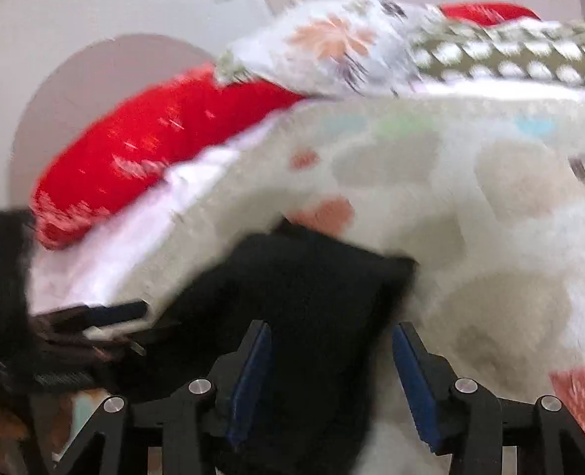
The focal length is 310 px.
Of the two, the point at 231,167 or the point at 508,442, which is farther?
the point at 231,167

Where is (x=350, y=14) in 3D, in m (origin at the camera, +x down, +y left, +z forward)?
(-0.514, -0.115, 0.552)

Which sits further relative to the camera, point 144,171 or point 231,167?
point 144,171

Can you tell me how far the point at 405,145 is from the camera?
32.6 cm

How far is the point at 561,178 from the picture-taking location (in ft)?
0.611

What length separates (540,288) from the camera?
0.463 feet

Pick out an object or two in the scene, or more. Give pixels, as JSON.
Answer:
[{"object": "pants", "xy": [306, 334]}]

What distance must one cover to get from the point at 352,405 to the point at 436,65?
0.510 metres

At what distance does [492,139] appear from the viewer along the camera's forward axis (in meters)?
0.267

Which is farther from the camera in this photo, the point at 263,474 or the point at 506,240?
the point at 506,240

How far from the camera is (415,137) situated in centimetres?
32.7

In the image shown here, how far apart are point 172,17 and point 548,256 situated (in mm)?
2118

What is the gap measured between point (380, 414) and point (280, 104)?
2.153 ft

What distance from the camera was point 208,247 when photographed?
0.372 meters

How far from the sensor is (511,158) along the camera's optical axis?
0.767 feet

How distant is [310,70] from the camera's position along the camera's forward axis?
0.527 meters

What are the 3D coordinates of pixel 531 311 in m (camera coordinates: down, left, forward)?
(0.044, -0.141, 0.136)

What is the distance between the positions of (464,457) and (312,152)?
0.398 metres
